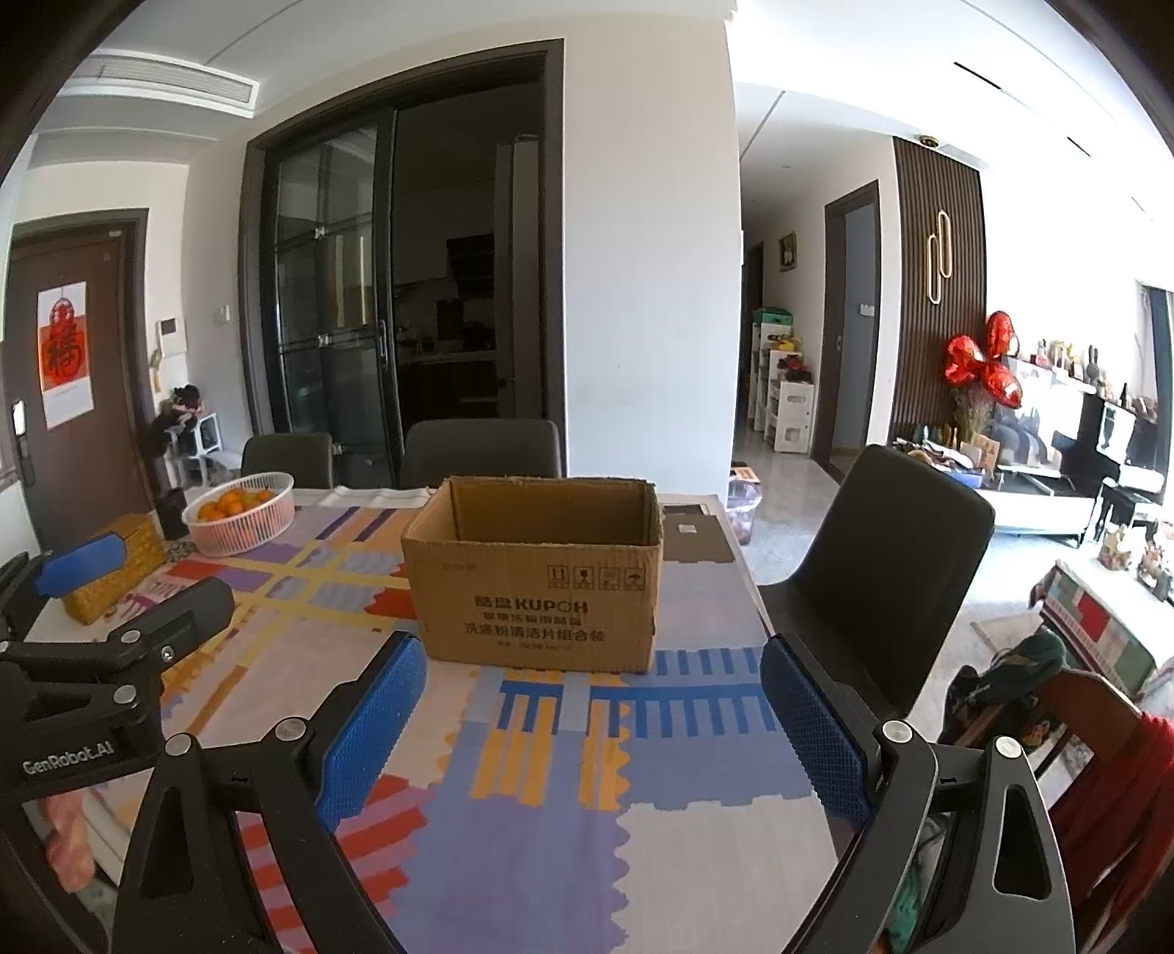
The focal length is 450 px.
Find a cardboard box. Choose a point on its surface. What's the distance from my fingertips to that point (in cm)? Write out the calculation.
Where the fingertips would meet: at (597, 629), depth ≈ 12.9 cm
Cardboard box: at (527, 574), depth ≈ 38.0 cm
Ahead = object depth - fingertip depth = 38.0 - 12.9 = 25.1 cm
Right of the fingertips ≈ -5.7 cm
Down from the fingertips ≈ 2.3 cm
Straight-line distance = √(ahead² + right² + down²) = √(25.1² + (-5.7)² + 2.3²) = 25.8 cm
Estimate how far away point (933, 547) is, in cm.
57.4
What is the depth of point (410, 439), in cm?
99.0
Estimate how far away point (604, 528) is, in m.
0.52
